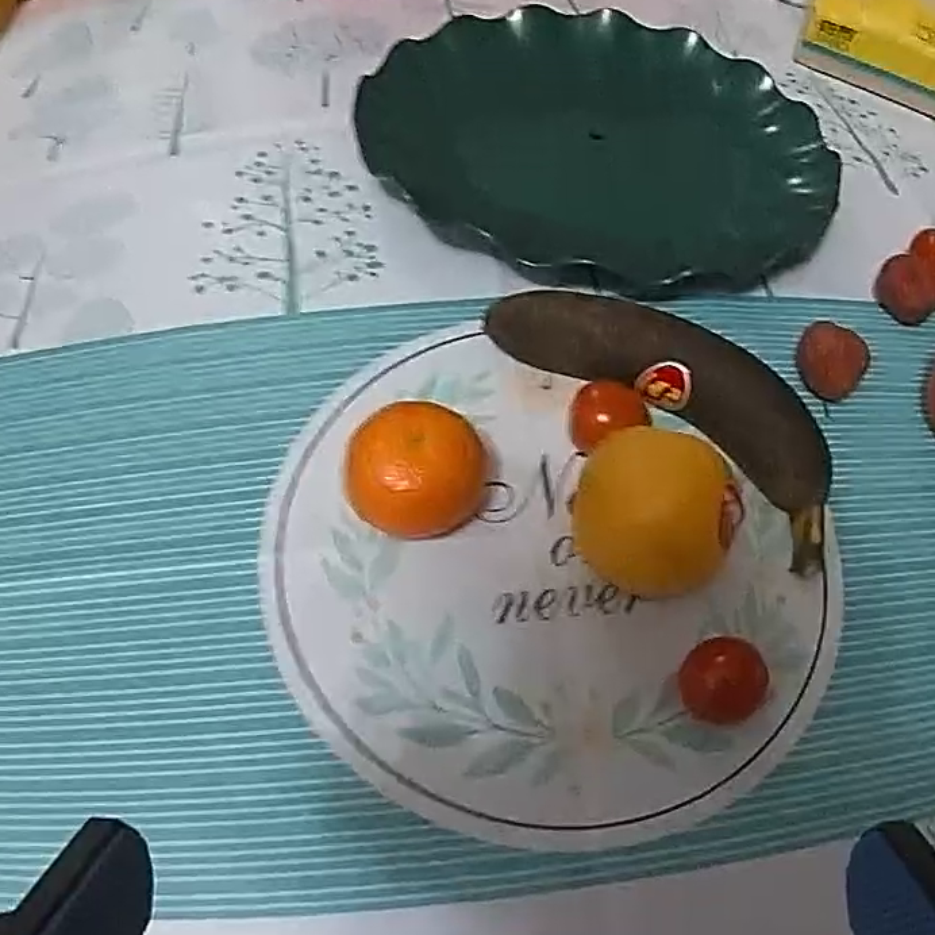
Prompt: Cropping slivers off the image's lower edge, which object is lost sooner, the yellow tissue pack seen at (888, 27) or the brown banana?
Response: the brown banana

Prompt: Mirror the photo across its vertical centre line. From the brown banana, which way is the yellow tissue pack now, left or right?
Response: left

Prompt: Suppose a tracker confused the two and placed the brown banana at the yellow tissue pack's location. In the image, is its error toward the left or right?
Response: right

